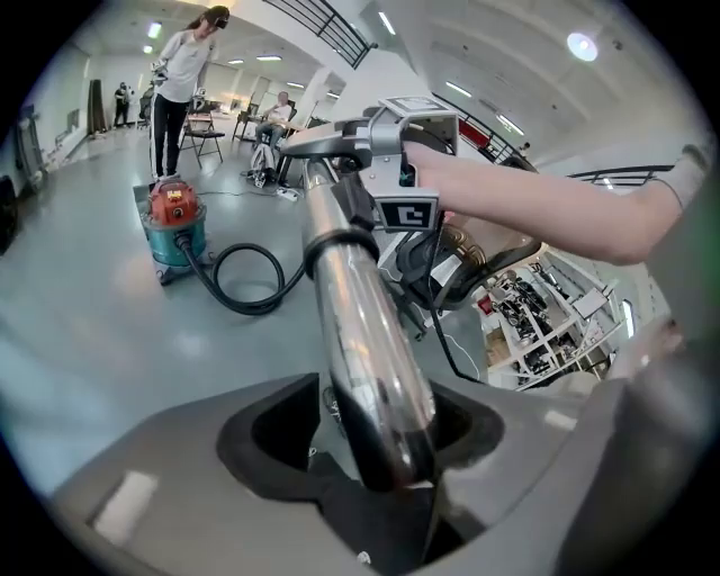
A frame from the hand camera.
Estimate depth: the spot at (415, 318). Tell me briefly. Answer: The depth is 137.3 centimeters.
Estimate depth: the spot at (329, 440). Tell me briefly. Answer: The depth is 62.4 centimeters.
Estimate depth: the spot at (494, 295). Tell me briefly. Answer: The depth is 278.2 centimeters.
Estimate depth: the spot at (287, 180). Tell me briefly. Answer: The depth is 197.9 centimeters.
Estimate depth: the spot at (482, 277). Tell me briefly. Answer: The depth is 79.3 centimeters.
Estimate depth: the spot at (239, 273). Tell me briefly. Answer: The depth is 90.1 centimeters.
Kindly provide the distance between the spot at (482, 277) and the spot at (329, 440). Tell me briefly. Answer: My estimate is 111.2 centimeters.
